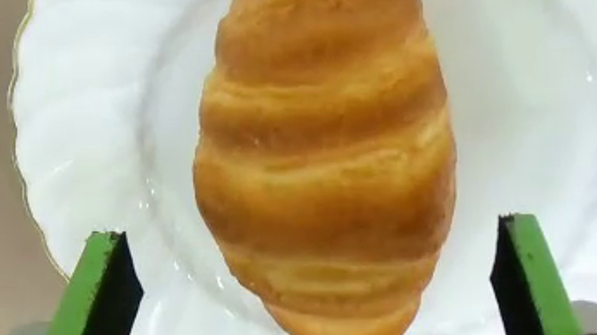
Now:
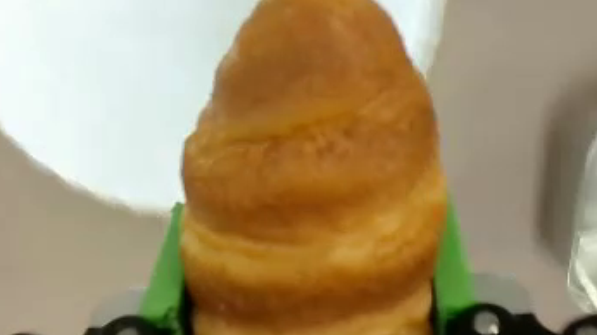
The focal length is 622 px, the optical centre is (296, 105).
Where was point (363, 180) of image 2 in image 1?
moved
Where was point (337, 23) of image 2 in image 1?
moved
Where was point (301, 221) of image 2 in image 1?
moved
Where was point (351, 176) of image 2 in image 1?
moved
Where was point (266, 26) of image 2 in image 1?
moved
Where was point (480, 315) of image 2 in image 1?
on the gripper
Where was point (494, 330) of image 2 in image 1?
on the gripper
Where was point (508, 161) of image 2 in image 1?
out of view
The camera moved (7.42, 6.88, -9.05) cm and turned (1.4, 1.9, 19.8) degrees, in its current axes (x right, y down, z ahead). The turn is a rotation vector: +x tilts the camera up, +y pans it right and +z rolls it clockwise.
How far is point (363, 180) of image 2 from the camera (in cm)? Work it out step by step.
Match in image 1: it moved, so can't triangulate
Depth by eye ≈ 9.9 cm
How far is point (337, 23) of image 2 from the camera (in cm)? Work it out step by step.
Match in image 1: it moved, so can't triangulate
Depth by eye ≈ 9.9 cm
